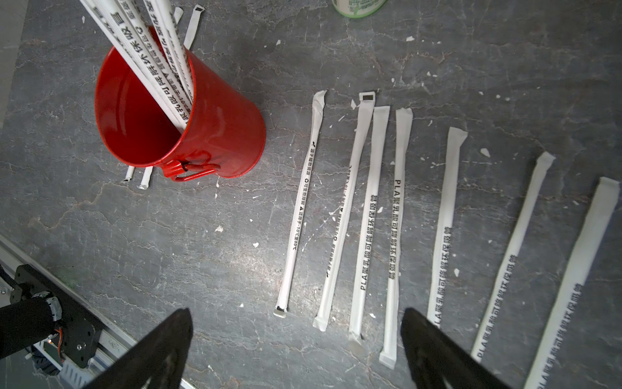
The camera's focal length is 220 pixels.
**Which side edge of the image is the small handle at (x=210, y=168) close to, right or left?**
left

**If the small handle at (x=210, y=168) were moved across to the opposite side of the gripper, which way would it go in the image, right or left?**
right

